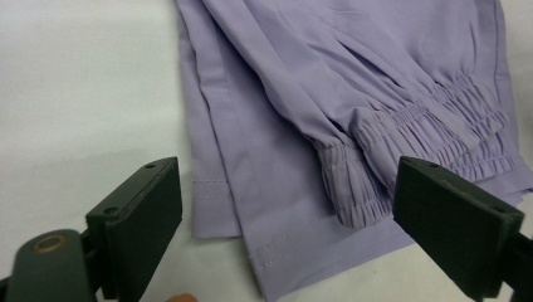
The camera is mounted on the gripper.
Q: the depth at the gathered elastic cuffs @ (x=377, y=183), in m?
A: 0.123 m or so.
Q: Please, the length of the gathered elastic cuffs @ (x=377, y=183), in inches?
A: It measures roughly 1.4 in.
